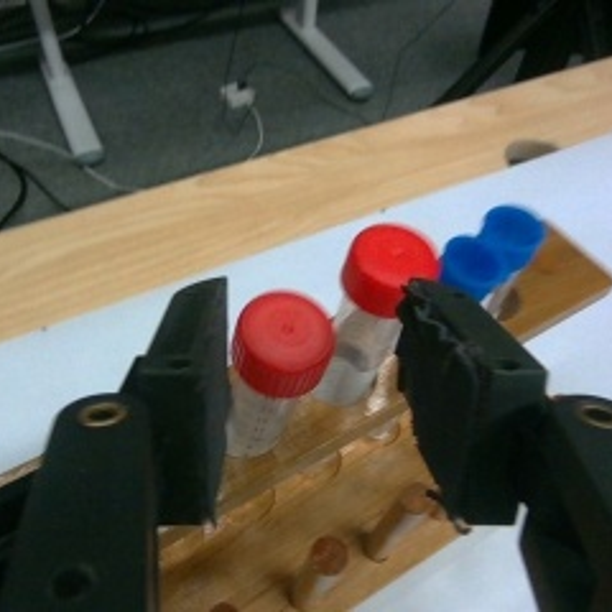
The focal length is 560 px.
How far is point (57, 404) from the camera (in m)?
0.240
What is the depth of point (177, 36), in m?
1.676
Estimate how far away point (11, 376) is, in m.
0.248
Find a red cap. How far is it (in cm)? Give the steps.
Position in the image: (281, 345)
Opposite edges: (283, 291), (283, 396)
Size in pixels = 396 - 291 = 105 px
Real size: about 2.0 cm
Distance = focal length * real size / size in pixels = 560 * 2.0 / 105 = 10.7 cm
